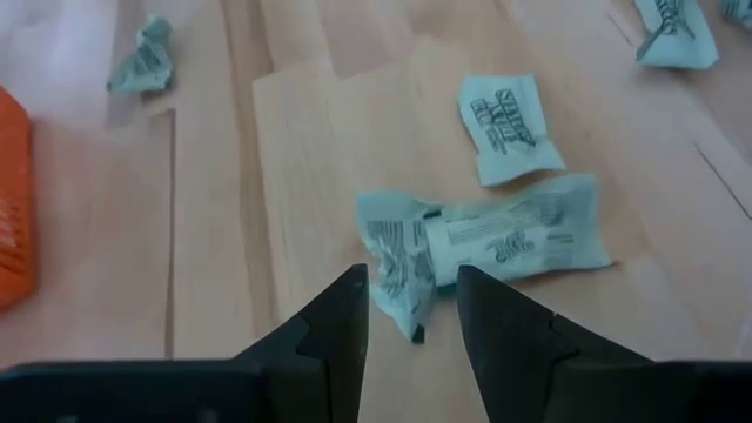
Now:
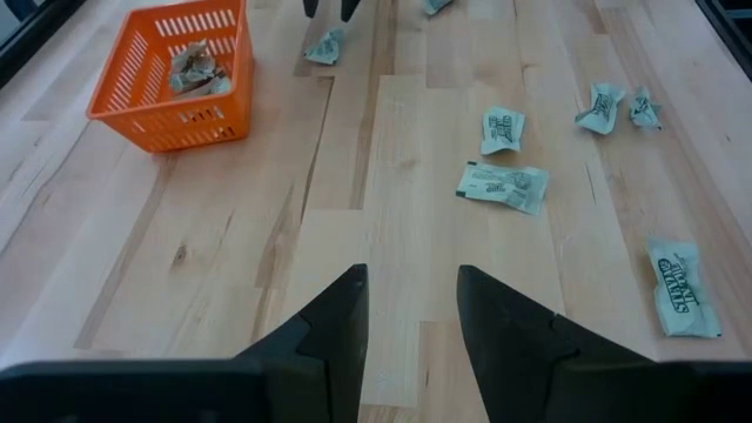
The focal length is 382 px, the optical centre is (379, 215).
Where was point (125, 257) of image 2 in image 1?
out of view
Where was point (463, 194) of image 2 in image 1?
hidden
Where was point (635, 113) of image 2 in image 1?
[746, 8]
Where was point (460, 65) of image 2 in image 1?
[381, 17]
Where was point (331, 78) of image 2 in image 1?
[170, 113]
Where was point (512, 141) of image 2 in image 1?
[536, 144]
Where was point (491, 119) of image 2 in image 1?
[478, 107]
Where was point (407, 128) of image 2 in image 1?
[326, 173]
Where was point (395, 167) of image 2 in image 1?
[327, 269]
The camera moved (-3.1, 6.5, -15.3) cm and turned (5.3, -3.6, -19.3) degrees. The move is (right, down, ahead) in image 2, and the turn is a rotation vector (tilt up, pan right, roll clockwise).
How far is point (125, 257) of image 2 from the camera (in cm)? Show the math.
Match in image 1: out of view, so can't triangulate
Estimated depth ≈ 27.3 cm
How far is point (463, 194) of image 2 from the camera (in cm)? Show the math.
Match in image 1: hidden, so can't triangulate
Estimated depth ≈ 27.8 cm
